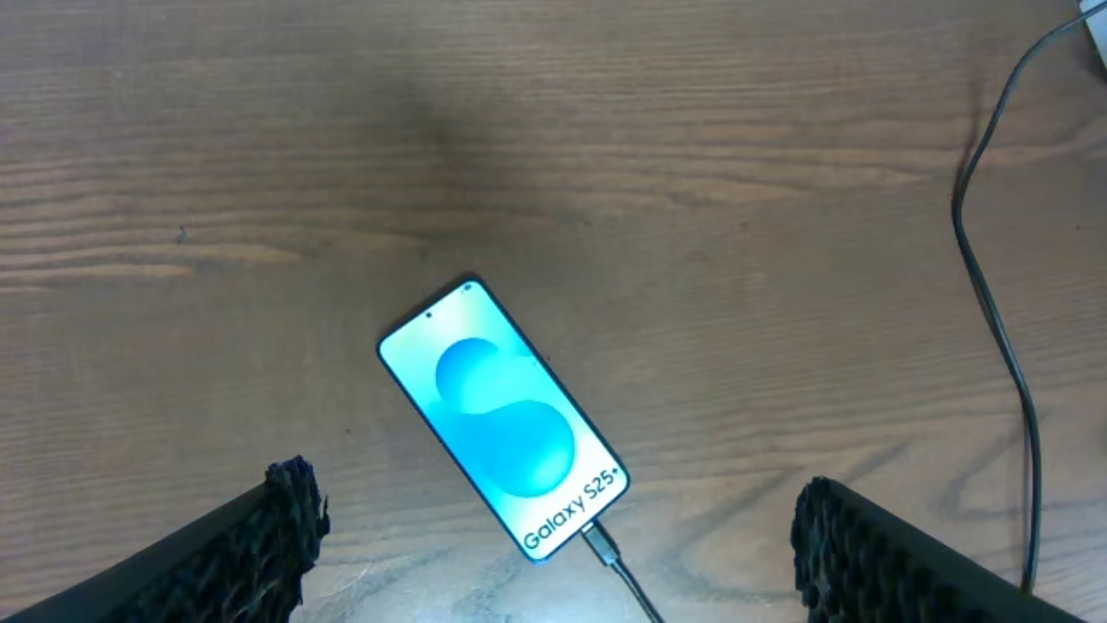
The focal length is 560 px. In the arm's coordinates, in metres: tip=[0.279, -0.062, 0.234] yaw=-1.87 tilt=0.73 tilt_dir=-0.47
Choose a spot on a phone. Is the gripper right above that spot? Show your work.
Phone: at (537, 459)
Going straight down, the gripper lands at: (493, 474)
Error right in the picture ≈ 0.024 m
Error up in the picture ≈ 0.008 m
Picture right, in the arm's axes = (cos(yaw), sin(yaw)) = (cos(-1.87), sin(-1.87)) = (-0.295, -0.956)
Picture up, in the arm's axes = (-sin(yaw), cos(yaw)) = (0.956, -0.295)
Move = error right × picture right + error up × picture up = 0.024 × (-0.295, -0.956) + 0.008 × (0.956, -0.295) = (0.001, -0.025) m
Target = tip + move = (0.279, -0.062) + (0.001, -0.025) = (0.280, -0.087) m
Length of the move = √(0.001² + (-0.025)²) = 0.025 m
Lined up (within 0.02 m)? 0.025 ≥ 0.02, so no
